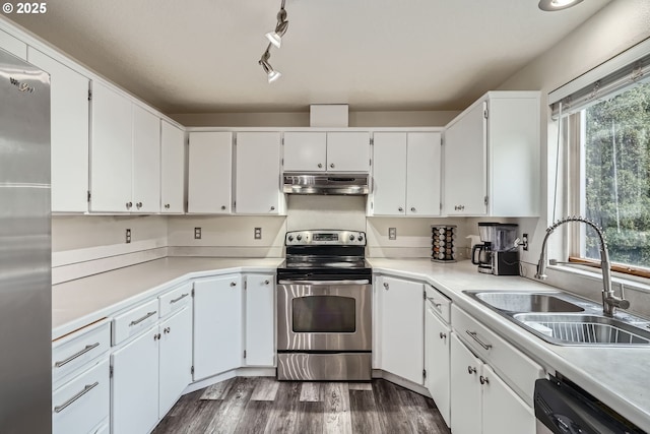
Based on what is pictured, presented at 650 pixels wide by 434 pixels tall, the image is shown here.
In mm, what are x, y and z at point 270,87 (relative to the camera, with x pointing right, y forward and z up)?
(-443, 2549, 1052)

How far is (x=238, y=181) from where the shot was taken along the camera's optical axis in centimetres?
284

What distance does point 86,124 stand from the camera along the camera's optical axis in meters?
1.68

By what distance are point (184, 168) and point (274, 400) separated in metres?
2.08

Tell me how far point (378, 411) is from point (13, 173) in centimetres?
231

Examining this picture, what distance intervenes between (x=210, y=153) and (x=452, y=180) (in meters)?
2.12

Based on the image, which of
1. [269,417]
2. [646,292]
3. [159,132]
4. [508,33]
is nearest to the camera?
[646,292]

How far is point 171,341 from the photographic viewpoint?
80.4 inches

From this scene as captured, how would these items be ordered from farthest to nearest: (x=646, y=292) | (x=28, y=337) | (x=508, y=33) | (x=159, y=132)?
(x=159, y=132) > (x=508, y=33) > (x=646, y=292) > (x=28, y=337)

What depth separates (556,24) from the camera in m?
1.69

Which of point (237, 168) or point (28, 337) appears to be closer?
point (28, 337)

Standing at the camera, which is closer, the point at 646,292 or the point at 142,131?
the point at 646,292

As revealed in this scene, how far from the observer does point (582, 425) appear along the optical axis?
819 millimetres

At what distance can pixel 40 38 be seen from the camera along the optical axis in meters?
1.81

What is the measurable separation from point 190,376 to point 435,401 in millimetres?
1753

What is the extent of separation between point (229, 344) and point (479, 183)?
2222 millimetres

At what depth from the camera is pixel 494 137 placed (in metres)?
1.99

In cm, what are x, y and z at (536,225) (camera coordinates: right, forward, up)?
(136, 201, -5)

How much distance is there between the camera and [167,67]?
7.22ft

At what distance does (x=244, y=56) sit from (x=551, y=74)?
6.29ft

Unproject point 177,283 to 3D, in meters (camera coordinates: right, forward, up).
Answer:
(-0.99, 2.10, -0.44)

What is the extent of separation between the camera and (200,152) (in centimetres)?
285

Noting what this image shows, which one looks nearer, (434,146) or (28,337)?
(28,337)
